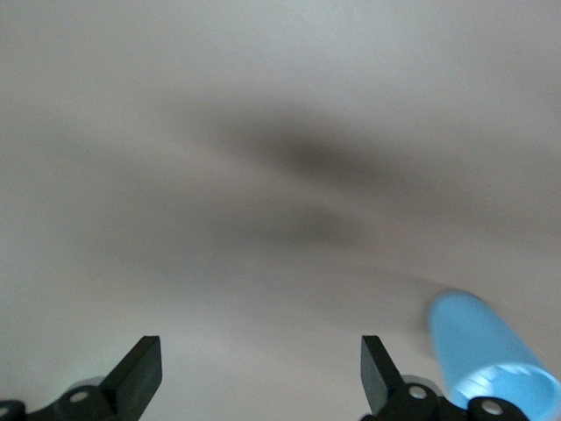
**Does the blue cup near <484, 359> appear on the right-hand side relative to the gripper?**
Yes.

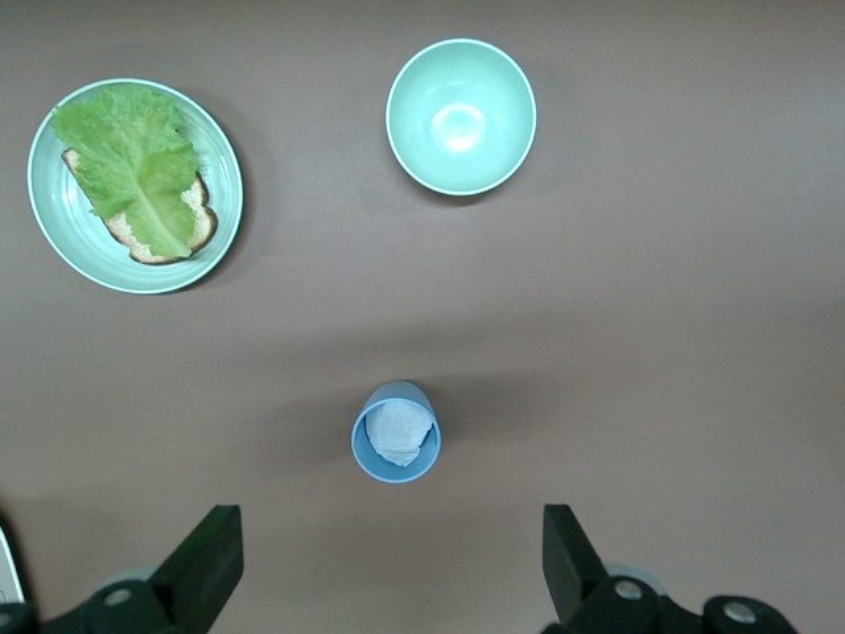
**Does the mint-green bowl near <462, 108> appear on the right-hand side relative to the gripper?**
Yes.

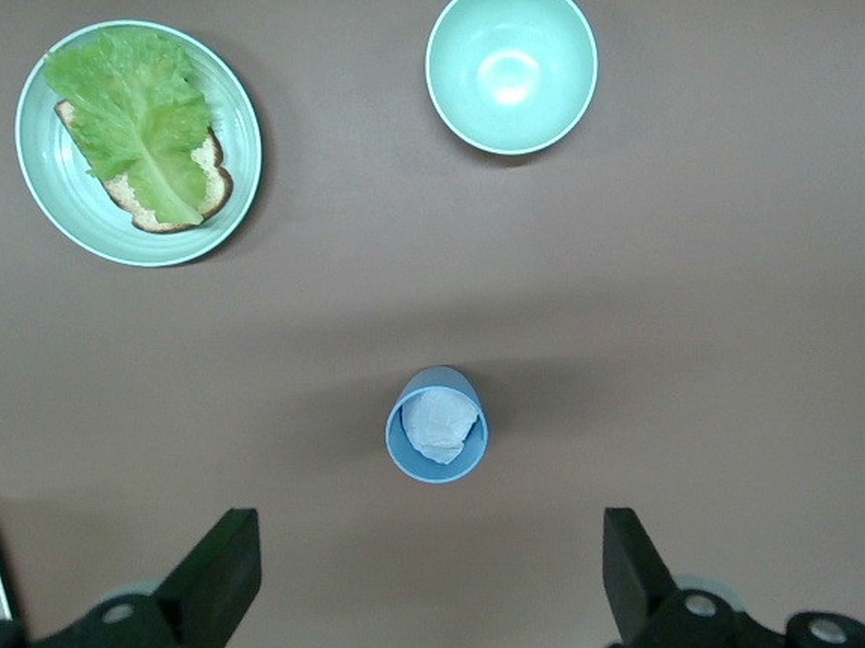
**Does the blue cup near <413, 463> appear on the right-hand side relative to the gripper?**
No.

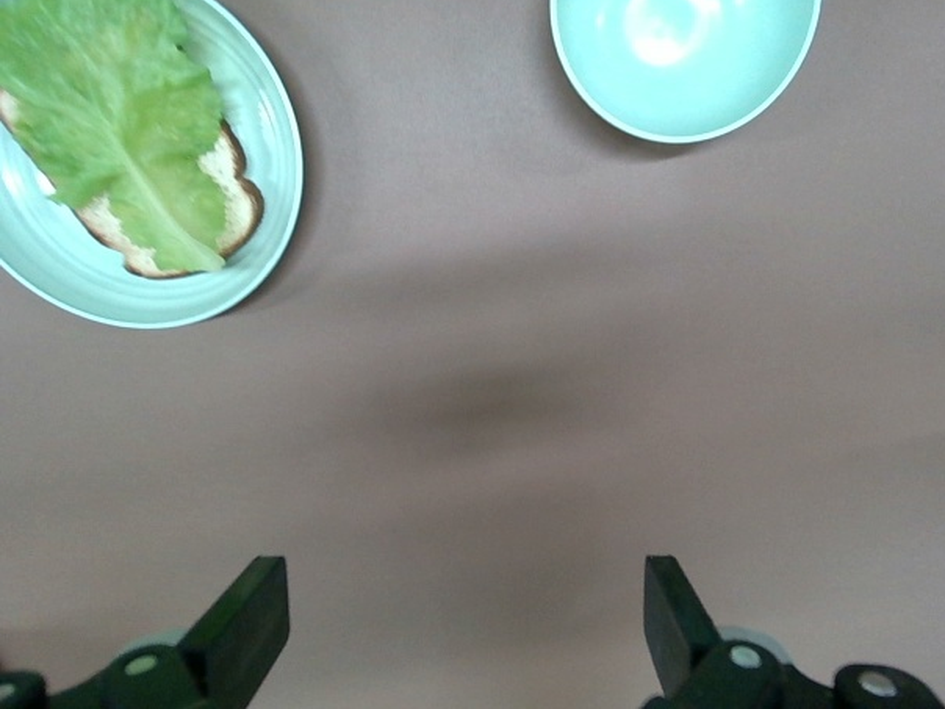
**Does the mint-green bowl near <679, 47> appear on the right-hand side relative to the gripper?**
Yes.

